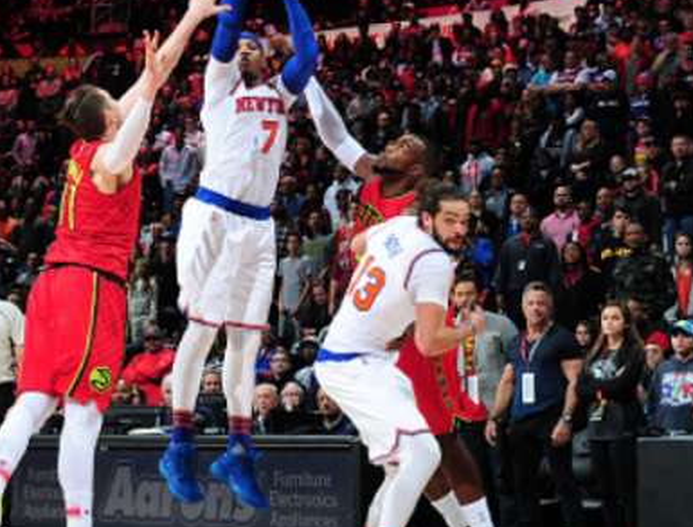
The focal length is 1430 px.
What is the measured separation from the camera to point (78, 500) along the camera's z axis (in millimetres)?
7145

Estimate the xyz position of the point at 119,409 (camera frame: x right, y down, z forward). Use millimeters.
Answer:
(-2152, 1383, 13534)

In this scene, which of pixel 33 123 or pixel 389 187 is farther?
pixel 33 123

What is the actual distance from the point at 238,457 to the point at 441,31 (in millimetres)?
15355

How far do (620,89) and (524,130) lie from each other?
1.27 m

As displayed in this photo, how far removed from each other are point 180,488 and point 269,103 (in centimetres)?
226

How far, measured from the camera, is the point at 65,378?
7.12 metres

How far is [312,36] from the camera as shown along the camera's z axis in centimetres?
841

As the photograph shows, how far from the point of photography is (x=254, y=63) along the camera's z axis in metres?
8.29

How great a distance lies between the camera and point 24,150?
2294 centimetres

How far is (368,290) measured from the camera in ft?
23.9

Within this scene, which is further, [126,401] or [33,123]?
[33,123]

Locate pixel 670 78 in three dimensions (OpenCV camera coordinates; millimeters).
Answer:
(3560, -2039, 15762)

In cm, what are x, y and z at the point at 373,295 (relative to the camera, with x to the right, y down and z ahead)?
(14, 16, 725)

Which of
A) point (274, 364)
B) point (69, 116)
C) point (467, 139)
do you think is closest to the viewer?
point (69, 116)

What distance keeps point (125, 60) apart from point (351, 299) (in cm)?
1869

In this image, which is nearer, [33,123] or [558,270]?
[558,270]

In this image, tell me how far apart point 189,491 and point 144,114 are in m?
2.35

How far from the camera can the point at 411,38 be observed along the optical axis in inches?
817

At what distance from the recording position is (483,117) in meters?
17.0

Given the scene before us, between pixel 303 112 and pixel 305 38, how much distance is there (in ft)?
37.2

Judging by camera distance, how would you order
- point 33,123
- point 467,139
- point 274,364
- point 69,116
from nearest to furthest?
point 69,116 < point 274,364 < point 467,139 < point 33,123

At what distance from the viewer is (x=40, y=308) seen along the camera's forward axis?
7.26m
